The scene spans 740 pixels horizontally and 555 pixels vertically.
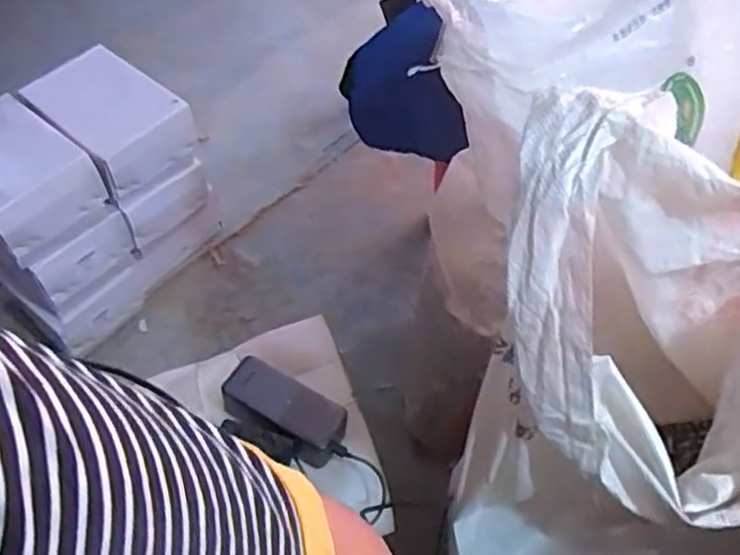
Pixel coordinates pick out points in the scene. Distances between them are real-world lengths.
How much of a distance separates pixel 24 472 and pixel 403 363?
75.7 cm

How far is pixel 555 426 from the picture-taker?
1.577 ft

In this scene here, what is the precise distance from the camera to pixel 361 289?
3.394ft

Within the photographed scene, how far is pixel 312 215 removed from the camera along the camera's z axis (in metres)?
1.119

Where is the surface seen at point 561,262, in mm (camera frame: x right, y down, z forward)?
(112, -9, 402)

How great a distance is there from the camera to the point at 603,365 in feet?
1.667

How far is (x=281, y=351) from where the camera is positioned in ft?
2.583

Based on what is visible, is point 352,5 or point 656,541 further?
point 352,5

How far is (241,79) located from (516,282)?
1.043 meters

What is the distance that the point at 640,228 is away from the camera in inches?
19.14

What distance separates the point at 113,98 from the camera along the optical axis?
0.830 metres

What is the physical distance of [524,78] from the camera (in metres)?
0.504

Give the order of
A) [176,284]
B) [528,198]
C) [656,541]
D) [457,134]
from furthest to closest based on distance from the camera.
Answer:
[176,284] → [457,134] → [656,541] → [528,198]

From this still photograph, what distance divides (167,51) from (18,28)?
342mm

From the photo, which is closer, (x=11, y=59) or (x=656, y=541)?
(x=656, y=541)

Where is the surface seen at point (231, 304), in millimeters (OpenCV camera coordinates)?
(-212, 42, 1039)

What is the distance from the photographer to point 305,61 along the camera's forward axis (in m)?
1.358

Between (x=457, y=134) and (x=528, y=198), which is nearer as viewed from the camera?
(x=528, y=198)

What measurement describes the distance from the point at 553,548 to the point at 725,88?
45.5 cm

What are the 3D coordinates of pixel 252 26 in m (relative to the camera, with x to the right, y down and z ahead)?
(-0.244, -0.523, 1.411)

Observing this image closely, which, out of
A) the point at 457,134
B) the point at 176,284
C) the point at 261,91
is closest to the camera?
the point at 457,134

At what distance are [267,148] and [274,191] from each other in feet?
0.339

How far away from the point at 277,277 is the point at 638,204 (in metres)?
0.665
